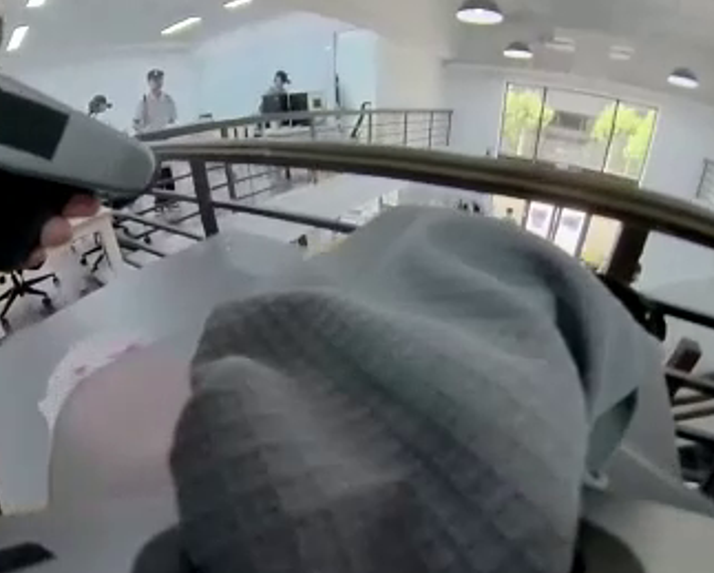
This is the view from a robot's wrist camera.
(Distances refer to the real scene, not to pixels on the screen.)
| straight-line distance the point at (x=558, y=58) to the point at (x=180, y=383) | 270.4 inches |
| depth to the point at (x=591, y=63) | 167.0 inches |
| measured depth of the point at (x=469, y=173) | 26.4 inches |
